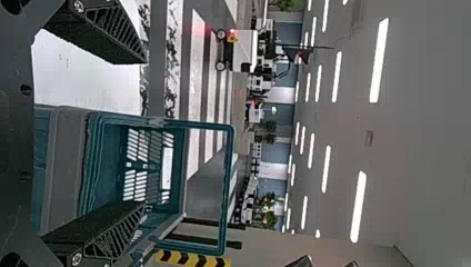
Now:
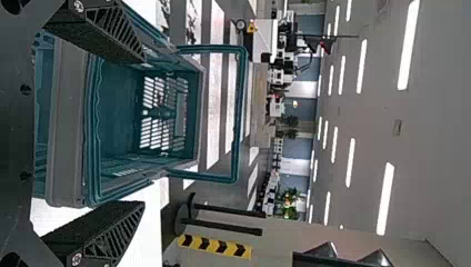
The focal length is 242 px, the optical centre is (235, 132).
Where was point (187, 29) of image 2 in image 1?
[167, 41]
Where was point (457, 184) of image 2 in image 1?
[421, 194]
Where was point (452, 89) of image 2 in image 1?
[417, 106]
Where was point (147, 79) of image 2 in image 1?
[131, 131]
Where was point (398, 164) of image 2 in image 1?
[370, 172]
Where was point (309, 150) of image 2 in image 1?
[287, 155]
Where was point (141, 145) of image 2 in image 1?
[124, 197]
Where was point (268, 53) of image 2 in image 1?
[248, 63]
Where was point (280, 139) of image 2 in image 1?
[259, 144]
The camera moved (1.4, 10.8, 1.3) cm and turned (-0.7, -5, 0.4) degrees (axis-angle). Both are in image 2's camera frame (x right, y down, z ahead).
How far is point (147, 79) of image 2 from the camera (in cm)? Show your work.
Match in image 1: (131, 131)
Lens distortion: small
With the camera's turn undone = (131, 131) rotated by (0.7, 5, -0.4) degrees = (155, 129)
Parallax in y = 129 − 79 = 50 px
Pixels from centre = 129 − 132 = -3 px
Depth = (focal length × move down − pixels from centre × move ahead) ÷ parallax = (242 × 10.8 − (-3) × 1.3) ÷ 50 = (2613.6 − (-3.9)) ÷ 50 = 2617.5 ÷ 50 = 52.4 cm
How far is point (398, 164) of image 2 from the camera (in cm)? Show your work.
Match in image 1: (370, 172)
Lens distortion: small
With the camera's turn undone = (370, 172) rotated by (0.7, 5, -0.4) degrees = (399, 170)
Parallax in y = 170 − 164 = 6 px, too small to triangulate
Depth ≈ 353.8 cm
